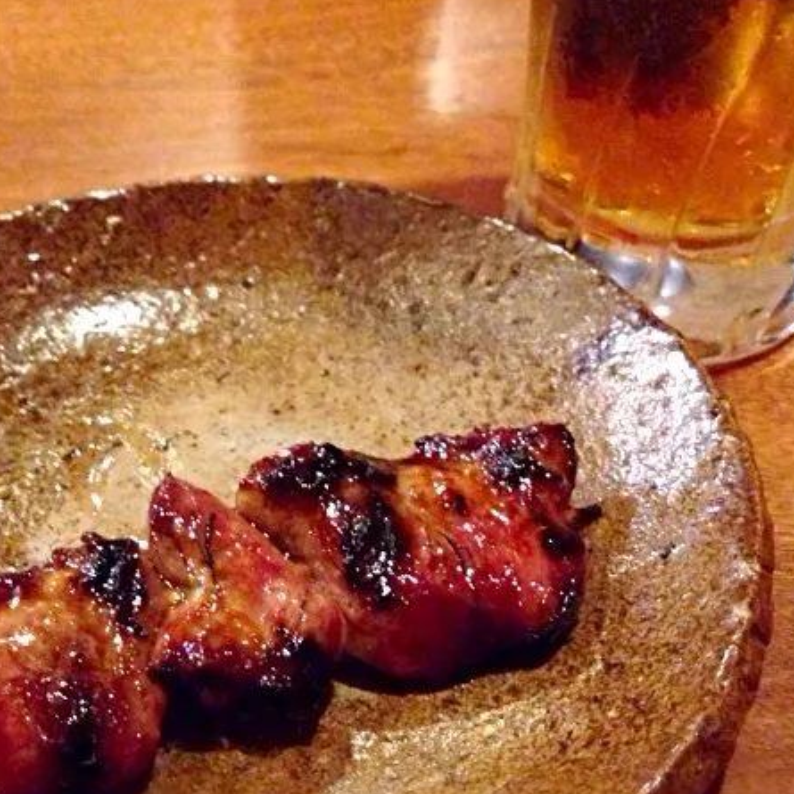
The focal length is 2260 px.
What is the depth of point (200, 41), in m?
0.49
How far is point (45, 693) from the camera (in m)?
0.31
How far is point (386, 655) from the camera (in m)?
0.32
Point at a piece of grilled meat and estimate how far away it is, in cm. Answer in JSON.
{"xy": [436, 543], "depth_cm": 32.8}
